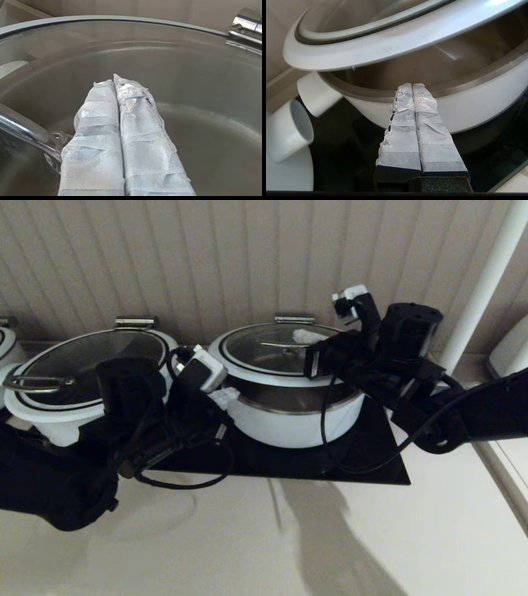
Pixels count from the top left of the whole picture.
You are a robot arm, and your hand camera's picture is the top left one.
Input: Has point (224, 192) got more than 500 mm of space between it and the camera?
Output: nope
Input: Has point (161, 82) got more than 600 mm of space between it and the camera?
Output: nope
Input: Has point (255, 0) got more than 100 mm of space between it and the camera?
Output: yep
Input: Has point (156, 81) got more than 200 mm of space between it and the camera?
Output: yep
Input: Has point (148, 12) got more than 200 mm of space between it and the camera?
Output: yep
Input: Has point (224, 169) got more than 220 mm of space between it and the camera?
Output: yep
